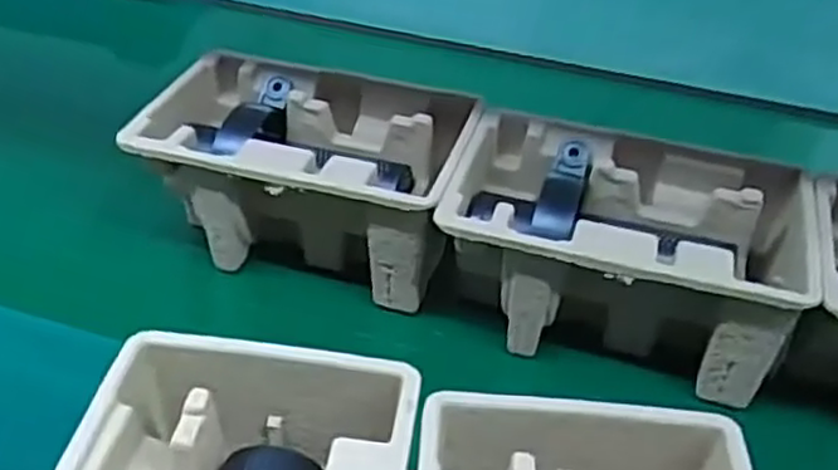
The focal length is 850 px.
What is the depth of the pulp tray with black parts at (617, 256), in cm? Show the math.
Edges: (432, 216), (823, 296)
Actual size ≈ 26.3 cm
Size in pixels = √((823 − 432)² + (296 − 216)²) = 399 px
Distance = focal length × actual size ÷ size in pixels = 850 × 26.3 ÷ 399 = 56.0 cm
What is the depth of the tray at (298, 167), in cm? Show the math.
Edges: (119, 130), (435, 205)
Actual size ≈ 23.7 cm
Size in pixels = √((435 − 119)² + (205 − 130)²) = 325 px
Distance = focal length × actual size ÷ size in pixels = 850 × 23.7 ÷ 325 = 62.0 cm
